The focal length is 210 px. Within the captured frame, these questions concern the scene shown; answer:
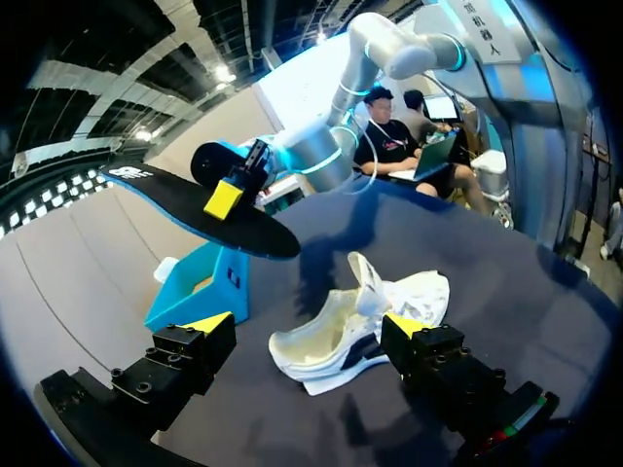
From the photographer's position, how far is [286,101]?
1.708 meters

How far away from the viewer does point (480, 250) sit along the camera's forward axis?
0.315 meters

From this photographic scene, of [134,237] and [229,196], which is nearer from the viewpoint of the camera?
[229,196]

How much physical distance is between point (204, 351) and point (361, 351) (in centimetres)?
21.9

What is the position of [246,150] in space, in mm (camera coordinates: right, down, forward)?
(-102, -144, 303)

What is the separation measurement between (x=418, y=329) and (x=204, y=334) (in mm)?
97

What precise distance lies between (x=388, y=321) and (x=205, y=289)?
0.431 metres

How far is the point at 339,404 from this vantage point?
22.9cm

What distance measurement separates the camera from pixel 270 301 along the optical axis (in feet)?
1.676

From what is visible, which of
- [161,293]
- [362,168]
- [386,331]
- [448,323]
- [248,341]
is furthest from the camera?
[362,168]

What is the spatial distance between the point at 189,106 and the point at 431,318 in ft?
23.860

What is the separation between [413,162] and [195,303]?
138.6cm

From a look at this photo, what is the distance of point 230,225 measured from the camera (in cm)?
17.3

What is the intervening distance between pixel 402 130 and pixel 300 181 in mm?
1015

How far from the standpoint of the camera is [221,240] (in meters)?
0.152

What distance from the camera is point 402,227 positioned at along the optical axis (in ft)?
1.670

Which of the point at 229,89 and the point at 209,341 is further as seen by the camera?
the point at 229,89

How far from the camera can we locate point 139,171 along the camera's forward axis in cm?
16.0

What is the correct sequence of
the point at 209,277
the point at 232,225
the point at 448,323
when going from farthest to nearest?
the point at 209,277 > the point at 448,323 > the point at 232,225

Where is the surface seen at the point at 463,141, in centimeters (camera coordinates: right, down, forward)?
(182.6, -114.6, 172.0)

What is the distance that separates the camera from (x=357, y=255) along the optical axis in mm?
228

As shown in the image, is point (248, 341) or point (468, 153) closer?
point (248, 341)

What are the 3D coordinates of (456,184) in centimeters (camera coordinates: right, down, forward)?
(96.2, -35.5, 106.7)
